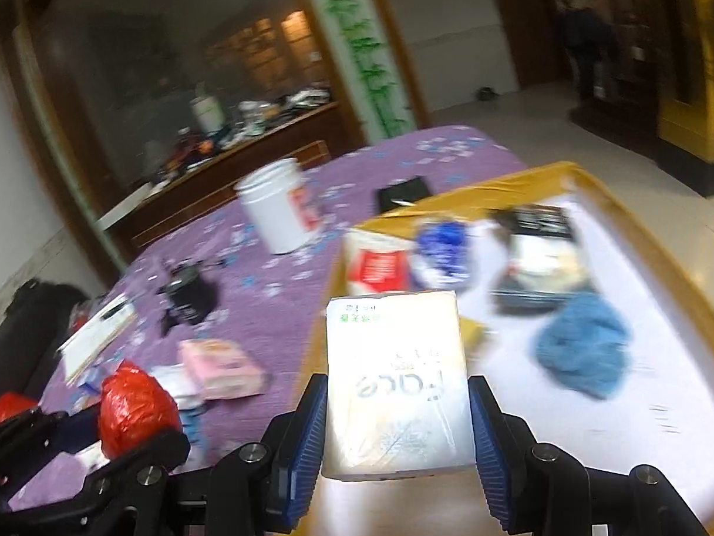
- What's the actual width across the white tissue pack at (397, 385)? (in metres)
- 0.04 m
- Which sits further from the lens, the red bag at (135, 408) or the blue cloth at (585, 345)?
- the blue cloth
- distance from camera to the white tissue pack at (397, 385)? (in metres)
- 0.11 m
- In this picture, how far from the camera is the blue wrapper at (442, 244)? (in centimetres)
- 29 cm
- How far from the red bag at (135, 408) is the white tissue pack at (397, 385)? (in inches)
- 4 in
